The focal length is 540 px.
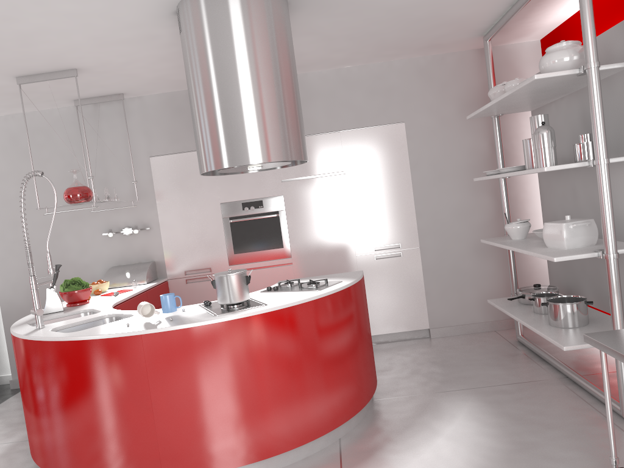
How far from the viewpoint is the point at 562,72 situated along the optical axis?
2.96 meters

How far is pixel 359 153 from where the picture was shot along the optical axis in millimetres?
5008

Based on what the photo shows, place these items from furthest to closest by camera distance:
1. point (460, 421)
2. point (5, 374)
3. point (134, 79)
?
point (5, 374), point (134, 79), point (460, 421)

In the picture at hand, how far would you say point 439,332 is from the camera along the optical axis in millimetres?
5068

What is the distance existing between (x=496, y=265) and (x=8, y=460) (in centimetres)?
417

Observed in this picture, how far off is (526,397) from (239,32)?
2802 millimetres

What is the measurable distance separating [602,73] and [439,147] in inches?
77.7

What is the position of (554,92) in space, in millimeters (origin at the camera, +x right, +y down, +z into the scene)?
(1593, -932, 3553)

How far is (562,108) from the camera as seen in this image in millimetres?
3975

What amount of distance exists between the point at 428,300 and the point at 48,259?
3289mm

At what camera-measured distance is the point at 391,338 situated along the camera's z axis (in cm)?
515

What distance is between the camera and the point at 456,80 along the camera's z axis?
4.94 m

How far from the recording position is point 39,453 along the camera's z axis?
3.09 meters

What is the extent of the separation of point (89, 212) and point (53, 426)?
261 cm

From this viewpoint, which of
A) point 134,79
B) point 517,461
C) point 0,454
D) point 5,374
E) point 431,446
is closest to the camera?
point 517,461

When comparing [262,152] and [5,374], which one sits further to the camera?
[5,374]

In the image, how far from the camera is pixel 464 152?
4978 millimetres

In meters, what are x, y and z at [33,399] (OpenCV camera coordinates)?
(-1.57, 0.93, 3.04)

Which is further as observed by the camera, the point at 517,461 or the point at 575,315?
the point at 575,315

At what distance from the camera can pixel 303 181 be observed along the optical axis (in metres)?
5.04

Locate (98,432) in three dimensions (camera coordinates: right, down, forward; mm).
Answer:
(-1106, 1030, 2798)

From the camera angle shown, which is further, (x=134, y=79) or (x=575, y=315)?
(x=134, y=79)

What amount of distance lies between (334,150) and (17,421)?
3.48 metres
